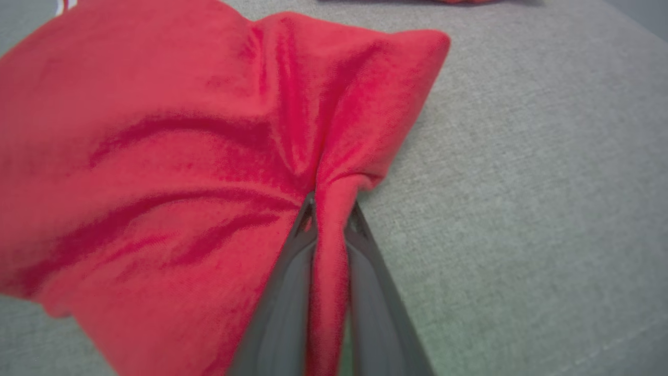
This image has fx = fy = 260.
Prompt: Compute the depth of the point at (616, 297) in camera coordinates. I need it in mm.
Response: about 89 millimetres

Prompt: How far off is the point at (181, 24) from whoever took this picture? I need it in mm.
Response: about 120 millimetres

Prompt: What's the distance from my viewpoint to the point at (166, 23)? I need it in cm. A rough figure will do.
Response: about 12 centimetres

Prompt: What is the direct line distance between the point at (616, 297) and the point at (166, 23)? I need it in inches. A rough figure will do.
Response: about 9 inches

